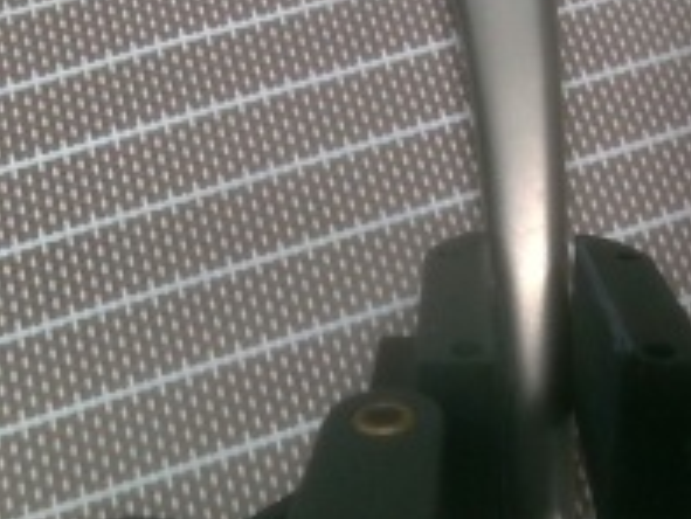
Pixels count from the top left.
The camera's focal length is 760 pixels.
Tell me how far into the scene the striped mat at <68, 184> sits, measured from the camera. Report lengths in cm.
Approximately 12 cm.
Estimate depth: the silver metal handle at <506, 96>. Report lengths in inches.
Roughly 4 in.
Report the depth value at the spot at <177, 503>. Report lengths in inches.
Its depth is about 4 in.
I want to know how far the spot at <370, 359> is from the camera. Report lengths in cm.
Roughly 11 cm from the viewpoint.
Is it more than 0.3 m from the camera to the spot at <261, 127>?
no
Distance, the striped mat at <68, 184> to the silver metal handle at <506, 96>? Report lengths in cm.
7 cm or so.
